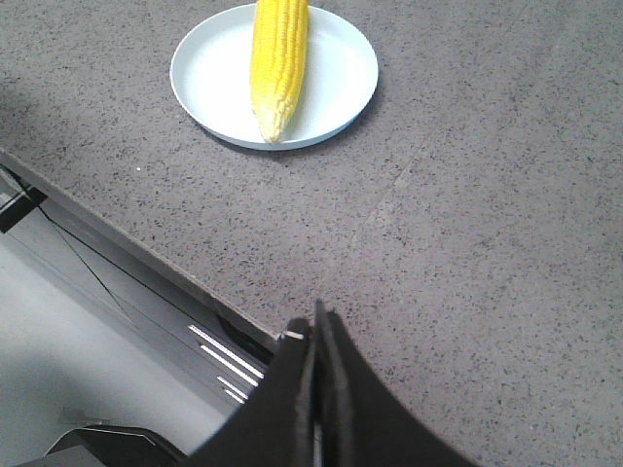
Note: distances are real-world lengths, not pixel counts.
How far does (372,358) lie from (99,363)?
40.83 inches

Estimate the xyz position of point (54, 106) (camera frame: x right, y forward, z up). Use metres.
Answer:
(-0.222, 0.424, 0.101)

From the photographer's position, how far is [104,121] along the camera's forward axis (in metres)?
0.416

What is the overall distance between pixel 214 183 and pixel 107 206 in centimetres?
8.2

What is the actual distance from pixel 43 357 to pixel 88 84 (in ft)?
3.155

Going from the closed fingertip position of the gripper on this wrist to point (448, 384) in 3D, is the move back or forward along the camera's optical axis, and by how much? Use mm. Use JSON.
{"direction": "forward", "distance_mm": 188}

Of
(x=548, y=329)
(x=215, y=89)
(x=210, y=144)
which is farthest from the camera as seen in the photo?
(x=215, y=89)

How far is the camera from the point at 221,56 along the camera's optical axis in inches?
18.06

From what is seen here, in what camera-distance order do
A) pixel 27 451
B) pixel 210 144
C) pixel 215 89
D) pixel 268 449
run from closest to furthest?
pixel 268 449
pixel 210 144
pixel 215 89
pixel 27 451

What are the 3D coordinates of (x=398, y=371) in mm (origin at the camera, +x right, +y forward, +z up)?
(58, 309, -96)

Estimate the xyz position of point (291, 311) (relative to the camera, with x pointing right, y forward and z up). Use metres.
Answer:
(-0.012, 0.328, -0.061)

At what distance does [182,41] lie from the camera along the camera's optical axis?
441 mm

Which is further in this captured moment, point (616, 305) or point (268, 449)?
point (616, 305)

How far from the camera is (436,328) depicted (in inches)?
12.78

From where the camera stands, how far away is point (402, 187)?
387 millimetres

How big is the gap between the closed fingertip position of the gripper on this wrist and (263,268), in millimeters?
231

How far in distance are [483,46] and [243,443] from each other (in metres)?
0.501

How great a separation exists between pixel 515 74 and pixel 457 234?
0.199 metres

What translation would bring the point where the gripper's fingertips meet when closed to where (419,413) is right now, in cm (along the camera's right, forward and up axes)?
(6.5, 17.9, -8.5)

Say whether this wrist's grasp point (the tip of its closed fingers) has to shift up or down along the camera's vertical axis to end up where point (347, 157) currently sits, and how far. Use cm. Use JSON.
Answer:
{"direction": "up", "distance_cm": 8.7}

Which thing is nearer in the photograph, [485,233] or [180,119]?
[485,233]

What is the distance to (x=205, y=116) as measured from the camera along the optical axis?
41.5 cm

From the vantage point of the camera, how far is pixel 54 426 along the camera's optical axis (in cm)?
108.6

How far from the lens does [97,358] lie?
1166 mm

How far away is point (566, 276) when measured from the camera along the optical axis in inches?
13.70

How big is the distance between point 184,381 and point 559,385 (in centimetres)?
98.2

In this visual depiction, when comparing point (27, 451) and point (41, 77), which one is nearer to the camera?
point (41, 77)
